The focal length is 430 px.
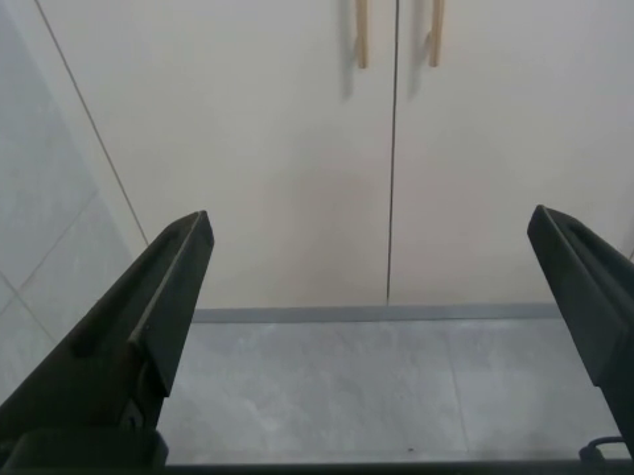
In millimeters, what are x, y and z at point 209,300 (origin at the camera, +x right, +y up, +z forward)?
(-202, -118, 811)

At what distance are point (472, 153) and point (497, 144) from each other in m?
0.034

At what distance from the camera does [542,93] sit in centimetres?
50.9

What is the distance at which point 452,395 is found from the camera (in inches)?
29.64

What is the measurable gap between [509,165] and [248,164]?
1.191 ft

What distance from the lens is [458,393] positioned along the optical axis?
2.472 feet

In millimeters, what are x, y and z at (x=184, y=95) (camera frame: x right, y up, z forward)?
(-168, 180, 551)

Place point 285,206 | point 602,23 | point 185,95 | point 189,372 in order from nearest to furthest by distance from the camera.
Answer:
point 602,23
point 185,95
point 285,206
point 189,372

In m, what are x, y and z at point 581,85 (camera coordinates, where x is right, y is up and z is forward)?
(0.321, 0.185, 0.498)

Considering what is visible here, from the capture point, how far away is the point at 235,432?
2.455 feet

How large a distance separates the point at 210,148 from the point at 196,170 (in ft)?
0.152

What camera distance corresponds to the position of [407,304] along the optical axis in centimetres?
78.6

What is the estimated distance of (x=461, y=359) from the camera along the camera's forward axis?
2.632 feet

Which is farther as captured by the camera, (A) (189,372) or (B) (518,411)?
(A) (189,372)

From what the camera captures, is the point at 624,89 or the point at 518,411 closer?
the point at 624,89

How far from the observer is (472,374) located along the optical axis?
77.9 cm

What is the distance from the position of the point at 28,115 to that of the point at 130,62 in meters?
0.136

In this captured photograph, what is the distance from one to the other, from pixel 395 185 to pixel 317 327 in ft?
1.332

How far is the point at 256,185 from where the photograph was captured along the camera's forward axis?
0.633 m

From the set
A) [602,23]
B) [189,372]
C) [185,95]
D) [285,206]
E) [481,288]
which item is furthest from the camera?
[189,372]

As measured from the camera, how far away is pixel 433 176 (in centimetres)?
60.0

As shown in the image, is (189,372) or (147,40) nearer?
(147,40)

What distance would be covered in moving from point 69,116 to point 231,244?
288 millimetres
